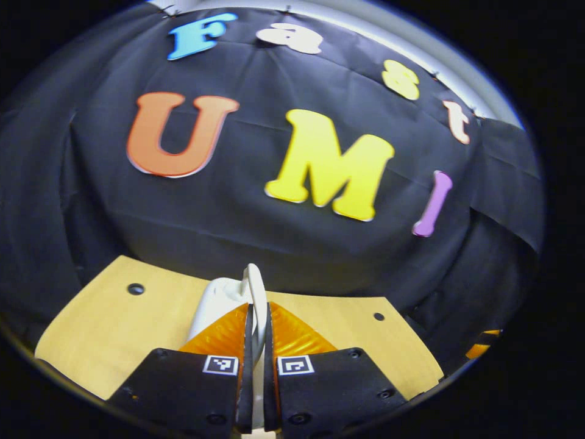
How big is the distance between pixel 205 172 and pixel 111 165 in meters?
0.308

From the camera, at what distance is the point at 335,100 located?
453 mm

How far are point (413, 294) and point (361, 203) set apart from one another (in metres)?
0.682

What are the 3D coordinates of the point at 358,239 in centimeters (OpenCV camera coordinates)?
(20.7, 7.1, 58.1)

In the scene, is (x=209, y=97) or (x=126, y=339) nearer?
(x=126, y=339)

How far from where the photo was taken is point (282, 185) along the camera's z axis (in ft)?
1.582

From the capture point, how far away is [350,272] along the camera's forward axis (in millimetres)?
622

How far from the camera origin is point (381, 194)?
554 mm

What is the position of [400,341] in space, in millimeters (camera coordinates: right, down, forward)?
(396, 465, 460)

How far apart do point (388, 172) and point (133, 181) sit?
0.748 m

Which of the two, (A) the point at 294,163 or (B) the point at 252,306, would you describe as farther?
(A) the point at 294,163

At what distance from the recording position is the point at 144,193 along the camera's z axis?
40.4 centimetres

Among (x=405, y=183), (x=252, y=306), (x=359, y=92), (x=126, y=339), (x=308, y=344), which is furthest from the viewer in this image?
(x=405, y=183)

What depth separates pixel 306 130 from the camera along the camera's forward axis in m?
0.455

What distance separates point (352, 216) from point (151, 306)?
609 millimetres

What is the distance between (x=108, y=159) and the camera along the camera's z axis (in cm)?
33.6

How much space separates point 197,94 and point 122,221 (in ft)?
1.547

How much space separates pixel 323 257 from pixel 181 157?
1.684ft

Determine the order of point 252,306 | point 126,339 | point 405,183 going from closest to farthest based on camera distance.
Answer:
1. point 252,306
2. point 126,339
3. point 405,183

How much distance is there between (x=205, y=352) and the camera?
6.3cm

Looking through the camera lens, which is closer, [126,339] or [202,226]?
[126,339]

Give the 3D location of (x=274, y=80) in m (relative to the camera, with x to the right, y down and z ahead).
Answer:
(-0.030, -0.442, 0.407)

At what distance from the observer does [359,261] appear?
24.11 inches
